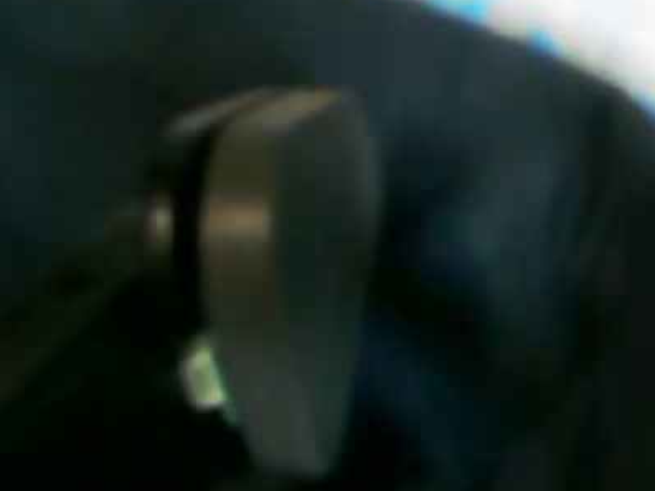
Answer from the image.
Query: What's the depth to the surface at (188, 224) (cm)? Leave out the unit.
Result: 9.2
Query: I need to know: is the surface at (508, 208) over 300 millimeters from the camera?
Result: no
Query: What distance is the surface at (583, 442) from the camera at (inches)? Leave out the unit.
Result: 5.1
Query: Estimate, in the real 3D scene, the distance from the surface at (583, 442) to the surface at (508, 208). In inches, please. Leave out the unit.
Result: 1.4
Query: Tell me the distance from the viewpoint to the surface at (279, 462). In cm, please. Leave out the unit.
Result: 10.1
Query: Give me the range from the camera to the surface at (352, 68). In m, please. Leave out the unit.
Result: 0.149
